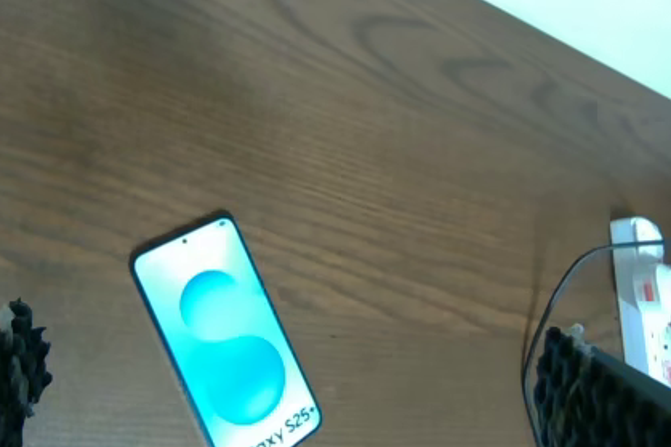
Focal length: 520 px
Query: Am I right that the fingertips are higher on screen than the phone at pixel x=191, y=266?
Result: no
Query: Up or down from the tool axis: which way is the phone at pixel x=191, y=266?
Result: down
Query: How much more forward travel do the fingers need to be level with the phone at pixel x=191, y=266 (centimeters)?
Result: about 20.2 centimeters
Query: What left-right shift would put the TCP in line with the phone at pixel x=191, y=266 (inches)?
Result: left by 2.6 inches
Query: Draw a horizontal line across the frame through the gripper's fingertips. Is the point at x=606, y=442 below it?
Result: yes
